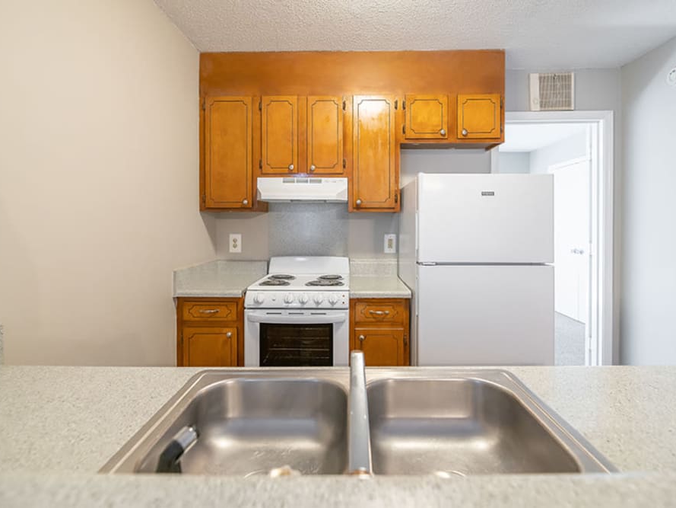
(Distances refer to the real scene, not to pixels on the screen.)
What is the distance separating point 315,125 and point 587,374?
2.17 metres

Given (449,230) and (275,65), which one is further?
(275,65)

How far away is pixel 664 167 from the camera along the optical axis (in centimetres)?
239

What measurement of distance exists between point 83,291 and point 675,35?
3.69m

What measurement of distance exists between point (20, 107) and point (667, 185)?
3.47 m

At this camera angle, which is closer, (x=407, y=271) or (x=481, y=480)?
(x=481, y=480)

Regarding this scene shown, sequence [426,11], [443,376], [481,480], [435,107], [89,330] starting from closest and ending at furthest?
[481,480] → [443,376] → [89,330] → [426,11] → [435,107]

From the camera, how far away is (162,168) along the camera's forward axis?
2073 mm

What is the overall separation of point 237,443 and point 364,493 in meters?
0.55

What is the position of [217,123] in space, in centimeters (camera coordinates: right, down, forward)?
(-85, -92, 254)

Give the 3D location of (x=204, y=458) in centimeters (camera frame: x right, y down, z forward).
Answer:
(-28, 44, 77)

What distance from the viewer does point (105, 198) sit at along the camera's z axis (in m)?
1.59

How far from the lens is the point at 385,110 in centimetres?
249

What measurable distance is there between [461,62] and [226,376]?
101 inches

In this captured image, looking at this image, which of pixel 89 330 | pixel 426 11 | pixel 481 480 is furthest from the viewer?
pixel 426 11

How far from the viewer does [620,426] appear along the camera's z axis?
600 millimetres

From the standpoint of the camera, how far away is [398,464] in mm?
766

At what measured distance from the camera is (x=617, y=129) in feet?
9.15

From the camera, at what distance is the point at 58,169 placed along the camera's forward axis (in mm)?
1345

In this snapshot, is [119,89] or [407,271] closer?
[119,89]

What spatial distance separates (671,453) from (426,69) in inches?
101

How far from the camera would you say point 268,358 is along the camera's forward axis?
2.22 meters

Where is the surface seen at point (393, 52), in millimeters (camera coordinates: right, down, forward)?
(394, -1414, 2517)
